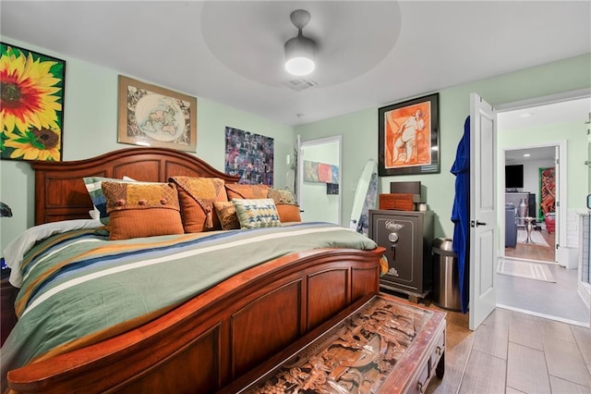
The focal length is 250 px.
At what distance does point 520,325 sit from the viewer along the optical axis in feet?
7.30

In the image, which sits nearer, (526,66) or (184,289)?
(184,289)

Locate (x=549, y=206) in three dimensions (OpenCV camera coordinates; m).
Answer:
(8.02, 0.31, 7.82)

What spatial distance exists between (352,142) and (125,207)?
2970mm

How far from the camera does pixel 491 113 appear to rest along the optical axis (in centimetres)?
253

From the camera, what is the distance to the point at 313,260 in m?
1.31

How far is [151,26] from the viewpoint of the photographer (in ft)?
6.00

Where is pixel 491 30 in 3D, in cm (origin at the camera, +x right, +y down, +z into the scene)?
(145, -123, 184)

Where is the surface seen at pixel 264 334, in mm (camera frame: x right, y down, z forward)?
(-135, 596, 1079)

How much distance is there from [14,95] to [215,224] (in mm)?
1842

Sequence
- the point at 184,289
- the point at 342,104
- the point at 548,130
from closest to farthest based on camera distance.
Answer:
the point at 184,289 → the point at 342,104 → the point at 548,130

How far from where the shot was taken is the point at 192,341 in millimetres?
797

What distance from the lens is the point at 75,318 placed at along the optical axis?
64cm

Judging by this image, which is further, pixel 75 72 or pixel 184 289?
pixel 75 72

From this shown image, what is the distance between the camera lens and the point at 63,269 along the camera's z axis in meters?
0.94

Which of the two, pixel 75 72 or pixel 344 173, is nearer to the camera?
pixel 75 72

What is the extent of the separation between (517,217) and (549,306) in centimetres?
706

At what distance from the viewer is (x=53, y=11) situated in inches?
66.2

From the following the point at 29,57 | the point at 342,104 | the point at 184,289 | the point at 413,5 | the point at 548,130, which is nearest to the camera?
the point at 184,289

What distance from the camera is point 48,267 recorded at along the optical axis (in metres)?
1.02

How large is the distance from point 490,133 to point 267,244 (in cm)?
262

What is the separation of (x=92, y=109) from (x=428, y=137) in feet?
11.7

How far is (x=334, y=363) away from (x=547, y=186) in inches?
413
